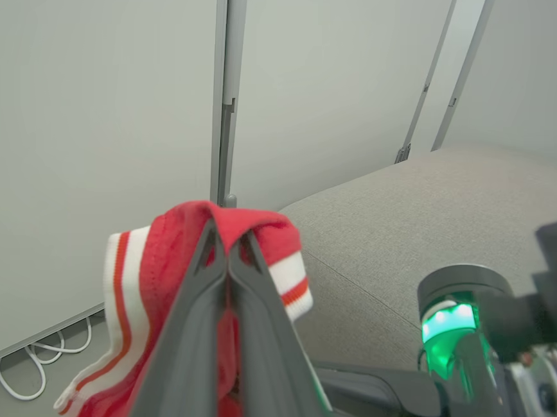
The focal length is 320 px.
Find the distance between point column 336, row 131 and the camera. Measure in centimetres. 107.1 cm
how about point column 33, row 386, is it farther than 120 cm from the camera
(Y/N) N
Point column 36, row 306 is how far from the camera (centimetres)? 55.1 cm
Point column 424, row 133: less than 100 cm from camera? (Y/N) N
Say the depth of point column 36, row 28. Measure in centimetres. 38.3 cm
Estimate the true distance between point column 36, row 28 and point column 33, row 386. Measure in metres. 0.659 m
